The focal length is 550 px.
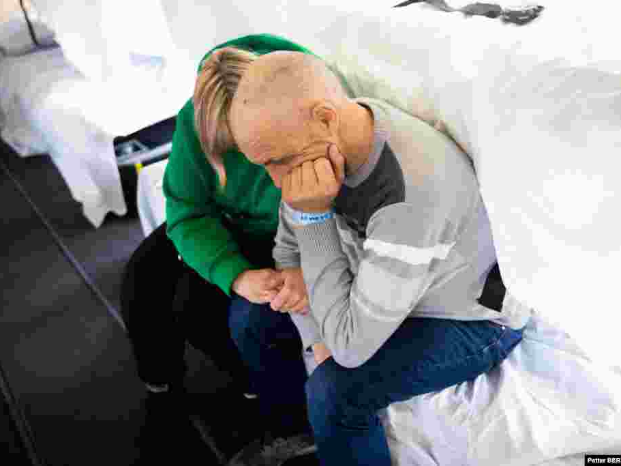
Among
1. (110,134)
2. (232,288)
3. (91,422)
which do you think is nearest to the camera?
(232,288)

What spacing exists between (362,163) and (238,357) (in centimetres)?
67

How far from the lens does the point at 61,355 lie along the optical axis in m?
1.68

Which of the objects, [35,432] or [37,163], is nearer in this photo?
[35,432]

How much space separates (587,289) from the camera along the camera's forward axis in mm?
723

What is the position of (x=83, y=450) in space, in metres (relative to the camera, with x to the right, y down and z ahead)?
(-0.58, 0.55, 1.39)

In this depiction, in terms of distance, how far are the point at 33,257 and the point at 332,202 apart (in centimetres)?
172

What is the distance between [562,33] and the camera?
0.79 metres

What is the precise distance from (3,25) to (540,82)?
3189mm

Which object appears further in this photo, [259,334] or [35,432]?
[35,432]

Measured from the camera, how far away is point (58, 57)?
9.06 ft

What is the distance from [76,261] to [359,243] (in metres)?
1.53

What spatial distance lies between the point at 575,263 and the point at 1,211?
2.51 m

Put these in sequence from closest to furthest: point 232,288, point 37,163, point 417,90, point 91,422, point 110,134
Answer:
1. point 417,90
2. point 232,288
3. point 91,422
4. point 110,134
5. point 37,163

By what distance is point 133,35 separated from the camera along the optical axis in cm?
200

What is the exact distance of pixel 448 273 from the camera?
31.9 inches

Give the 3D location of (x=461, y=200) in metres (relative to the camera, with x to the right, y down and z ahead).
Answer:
(0.22, -0.05, 0.78)

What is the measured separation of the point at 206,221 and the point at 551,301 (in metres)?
0.68

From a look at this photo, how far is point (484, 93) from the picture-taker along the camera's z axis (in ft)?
2.61

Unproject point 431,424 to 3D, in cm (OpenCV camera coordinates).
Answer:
(20, 31, 88)

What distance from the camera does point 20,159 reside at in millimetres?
2917

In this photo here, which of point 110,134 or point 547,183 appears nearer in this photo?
point 547,183

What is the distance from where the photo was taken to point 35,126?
8.69 ft
